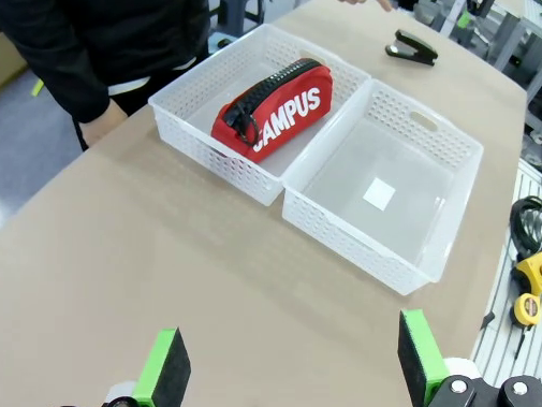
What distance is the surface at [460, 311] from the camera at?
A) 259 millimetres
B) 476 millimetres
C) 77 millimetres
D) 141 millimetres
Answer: B
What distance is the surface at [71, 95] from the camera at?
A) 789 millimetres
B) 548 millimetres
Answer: B
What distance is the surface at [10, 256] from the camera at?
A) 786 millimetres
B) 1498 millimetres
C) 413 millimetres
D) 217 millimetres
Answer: C
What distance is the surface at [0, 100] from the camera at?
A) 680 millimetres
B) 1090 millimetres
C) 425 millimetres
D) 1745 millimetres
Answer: D
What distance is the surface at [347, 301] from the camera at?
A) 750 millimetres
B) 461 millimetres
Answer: B
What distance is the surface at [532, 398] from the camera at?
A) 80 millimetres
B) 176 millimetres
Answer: A
